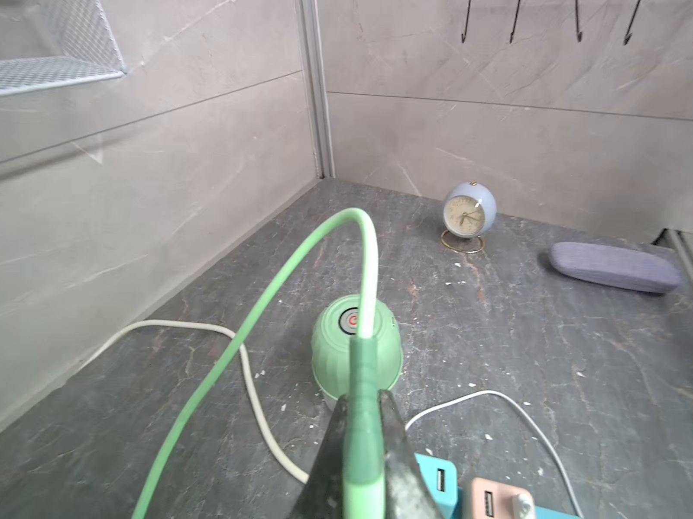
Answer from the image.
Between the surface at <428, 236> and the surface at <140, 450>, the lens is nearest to the surface at <140, 450>.
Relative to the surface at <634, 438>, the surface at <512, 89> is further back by 22.5 centimetres.
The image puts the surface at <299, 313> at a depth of 42.5 centimetres.
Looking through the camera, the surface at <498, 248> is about 48.6 centimetres away.
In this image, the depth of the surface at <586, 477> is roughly 25.4 centimetres.
